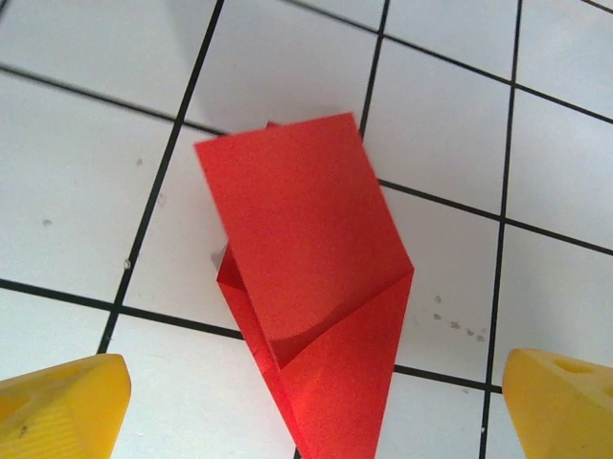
> Distance the end effector must still advance to draw even with the red paper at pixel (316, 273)?
A) 2 centimeters B) 4 centimeters C) 9 centimeters
C)
> Is the closest approach of the TCP's axis to the red paper within 5 centimeters?
A) Yes B) No
A)
